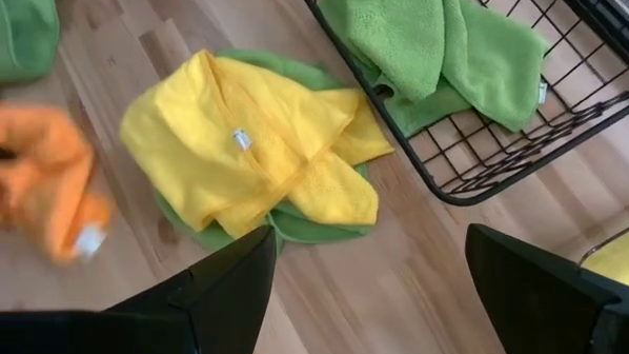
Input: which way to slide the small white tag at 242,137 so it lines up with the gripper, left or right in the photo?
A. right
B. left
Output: A
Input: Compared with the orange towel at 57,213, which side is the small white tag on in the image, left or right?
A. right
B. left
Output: A
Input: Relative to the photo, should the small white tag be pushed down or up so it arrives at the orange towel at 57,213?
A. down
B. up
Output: A
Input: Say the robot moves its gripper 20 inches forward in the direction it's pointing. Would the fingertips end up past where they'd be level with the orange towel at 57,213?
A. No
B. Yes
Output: B
